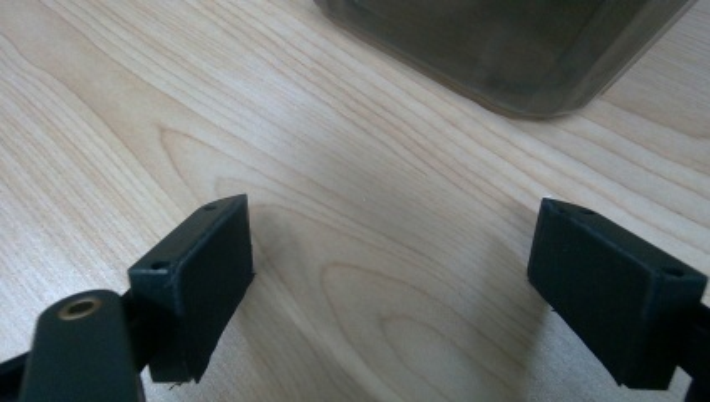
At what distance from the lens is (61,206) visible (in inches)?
4.38

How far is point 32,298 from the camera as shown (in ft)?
0.321

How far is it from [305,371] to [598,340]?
0.064 metres

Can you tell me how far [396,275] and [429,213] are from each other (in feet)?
0.073

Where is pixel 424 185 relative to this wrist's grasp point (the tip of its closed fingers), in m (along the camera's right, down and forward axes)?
(0.013, -0.011, 0.003)

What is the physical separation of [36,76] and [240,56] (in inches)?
3.04

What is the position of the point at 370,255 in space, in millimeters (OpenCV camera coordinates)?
(5, 16, 104)

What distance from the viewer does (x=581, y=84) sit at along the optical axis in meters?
0.110

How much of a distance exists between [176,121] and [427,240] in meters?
0.095

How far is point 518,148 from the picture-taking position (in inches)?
4.80

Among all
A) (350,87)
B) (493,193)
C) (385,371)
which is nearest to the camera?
(385,371)

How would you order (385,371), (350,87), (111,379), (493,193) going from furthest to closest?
(350,87) > (493,193) > (385,371) > (111,379)

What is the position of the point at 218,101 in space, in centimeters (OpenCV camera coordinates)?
(-4.9, -3.6, 13.2)

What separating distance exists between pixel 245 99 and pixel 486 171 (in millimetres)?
88

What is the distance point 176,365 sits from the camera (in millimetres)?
63

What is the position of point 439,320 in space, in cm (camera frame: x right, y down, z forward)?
(2.2, 3.2, 9.5)

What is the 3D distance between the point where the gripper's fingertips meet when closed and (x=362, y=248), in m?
0.012

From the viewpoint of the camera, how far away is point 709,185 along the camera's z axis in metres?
0.115

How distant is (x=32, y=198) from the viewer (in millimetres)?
113

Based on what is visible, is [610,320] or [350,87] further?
[350,87]

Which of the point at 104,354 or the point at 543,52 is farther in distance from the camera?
the point at 543,52

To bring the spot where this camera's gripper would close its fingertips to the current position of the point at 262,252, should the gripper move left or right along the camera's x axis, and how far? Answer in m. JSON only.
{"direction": "left", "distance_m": 0.035}

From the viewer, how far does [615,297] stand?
65 mm

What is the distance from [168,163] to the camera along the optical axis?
119 millimetres

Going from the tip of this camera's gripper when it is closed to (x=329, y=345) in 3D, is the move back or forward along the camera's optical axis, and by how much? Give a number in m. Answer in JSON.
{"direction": "back", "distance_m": 0.020}

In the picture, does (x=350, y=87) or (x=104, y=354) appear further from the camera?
(x=350, y=87)

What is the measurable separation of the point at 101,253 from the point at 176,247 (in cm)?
5.7
